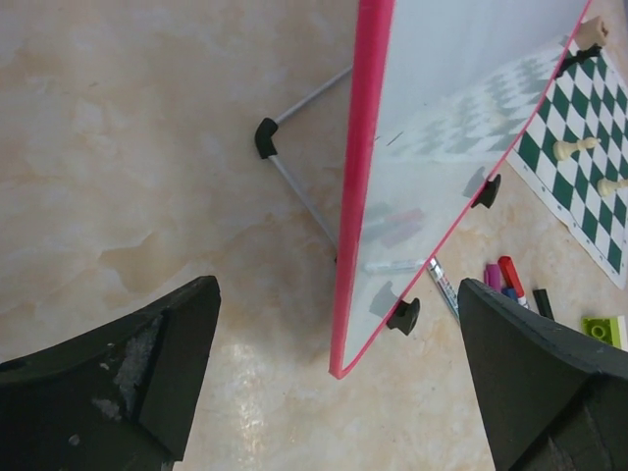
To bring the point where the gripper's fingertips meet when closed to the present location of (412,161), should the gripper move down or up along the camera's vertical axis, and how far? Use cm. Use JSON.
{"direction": "up", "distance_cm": 4.6}

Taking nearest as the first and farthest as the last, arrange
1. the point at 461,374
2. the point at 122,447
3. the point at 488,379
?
the point at 122,447 < the point at 488,379 < the point at 461,374

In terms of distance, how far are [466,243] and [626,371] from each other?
315 millimetres

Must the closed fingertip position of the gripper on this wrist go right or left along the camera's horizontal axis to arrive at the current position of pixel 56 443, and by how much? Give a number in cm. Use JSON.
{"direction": "left", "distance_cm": 4.7}

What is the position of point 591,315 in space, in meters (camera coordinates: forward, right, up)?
(0.487, 0.332, -0.096)

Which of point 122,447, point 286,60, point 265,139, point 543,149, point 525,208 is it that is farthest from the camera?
point 543,149

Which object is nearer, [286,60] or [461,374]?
[286,60]

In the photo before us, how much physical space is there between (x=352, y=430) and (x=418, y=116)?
0.744ft

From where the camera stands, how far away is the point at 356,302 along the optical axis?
0.618ft

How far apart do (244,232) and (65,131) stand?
0.105 meters

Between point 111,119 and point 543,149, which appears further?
point 543,149

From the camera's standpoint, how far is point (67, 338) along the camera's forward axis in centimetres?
20.3

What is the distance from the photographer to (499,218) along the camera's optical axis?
40.8cm

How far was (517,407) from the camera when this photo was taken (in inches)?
3.60

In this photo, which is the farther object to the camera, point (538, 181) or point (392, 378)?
point (538, 181)

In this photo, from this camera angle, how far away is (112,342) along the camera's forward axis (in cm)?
8.9

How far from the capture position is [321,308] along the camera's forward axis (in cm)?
28.3

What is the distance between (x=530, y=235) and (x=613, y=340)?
0.513ft

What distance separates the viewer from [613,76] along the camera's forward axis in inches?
24.48

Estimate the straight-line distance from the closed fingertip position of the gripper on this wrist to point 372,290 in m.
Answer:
0.060

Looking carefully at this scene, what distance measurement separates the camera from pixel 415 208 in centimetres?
19.5

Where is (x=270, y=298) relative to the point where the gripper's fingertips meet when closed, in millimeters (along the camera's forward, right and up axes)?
(114, -34, -20)

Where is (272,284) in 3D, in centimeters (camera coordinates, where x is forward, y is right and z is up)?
(26.5, -2.6, -3.0)

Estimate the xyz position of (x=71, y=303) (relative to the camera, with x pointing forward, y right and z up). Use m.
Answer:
(0.206, -0.115, -0.032)

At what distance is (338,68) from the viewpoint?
318mm

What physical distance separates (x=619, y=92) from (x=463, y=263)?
490 millimetres

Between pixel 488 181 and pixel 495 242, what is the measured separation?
0.226 ft
